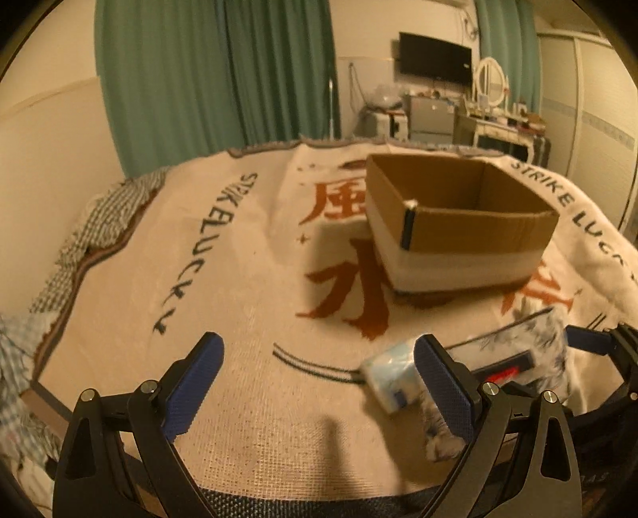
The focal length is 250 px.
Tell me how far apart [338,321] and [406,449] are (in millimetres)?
143

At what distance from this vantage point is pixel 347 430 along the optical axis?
6.06 inches

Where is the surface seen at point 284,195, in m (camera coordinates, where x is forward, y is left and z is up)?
(0.444, 0.059, 0.136)

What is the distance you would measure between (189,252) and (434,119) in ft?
6.55

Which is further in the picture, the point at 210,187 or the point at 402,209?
the point at 210,187

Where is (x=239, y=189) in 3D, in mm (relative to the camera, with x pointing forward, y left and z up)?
(471, 158, 163)

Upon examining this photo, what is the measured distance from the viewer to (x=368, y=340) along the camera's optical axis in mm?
229

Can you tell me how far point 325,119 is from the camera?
1.93m

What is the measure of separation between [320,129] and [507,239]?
219.1 cm

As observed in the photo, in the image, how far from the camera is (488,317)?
21.9 cm

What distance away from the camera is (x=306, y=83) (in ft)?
5.66

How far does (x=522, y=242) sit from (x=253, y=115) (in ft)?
7.56

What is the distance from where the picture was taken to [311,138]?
2046mm

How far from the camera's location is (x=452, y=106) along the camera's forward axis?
4.684ft

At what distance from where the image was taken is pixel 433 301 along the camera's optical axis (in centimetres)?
24.7

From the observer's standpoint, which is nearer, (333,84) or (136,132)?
(136,132)

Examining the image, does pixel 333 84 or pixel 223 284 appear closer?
pixel 223 284

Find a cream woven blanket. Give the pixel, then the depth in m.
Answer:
[247,279], 0.268 m

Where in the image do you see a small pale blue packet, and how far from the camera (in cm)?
(393, 379), 17.5 cm
